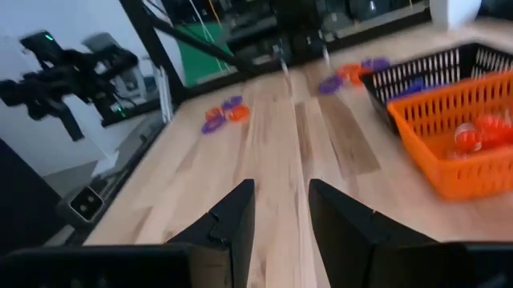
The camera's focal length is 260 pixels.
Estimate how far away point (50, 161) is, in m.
1.899
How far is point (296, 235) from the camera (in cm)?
25.4
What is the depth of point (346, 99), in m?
0.440
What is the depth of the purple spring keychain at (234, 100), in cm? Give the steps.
Real size ≈ 5.1 cm
Edges: (222, 107), (242, 97)
Size in the image = √((242 - 222)² + (107 - 97)²) = 22 px
Depth = focal length · real size / size in the image = 260 · 5.1 / 22 = 60.3 cm
